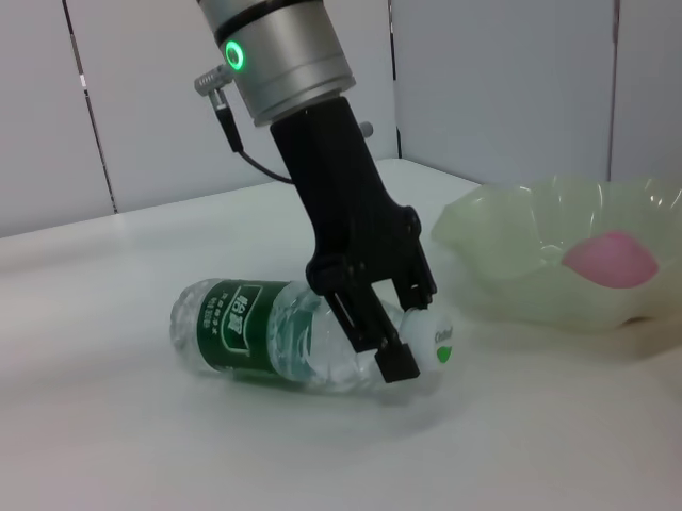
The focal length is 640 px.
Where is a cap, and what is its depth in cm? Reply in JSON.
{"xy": [427, 330], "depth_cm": 33.3}
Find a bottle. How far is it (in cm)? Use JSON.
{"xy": [263, 329], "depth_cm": 36.5}
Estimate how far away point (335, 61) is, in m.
0.31
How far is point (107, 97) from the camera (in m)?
0.77
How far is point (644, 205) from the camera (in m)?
0.53
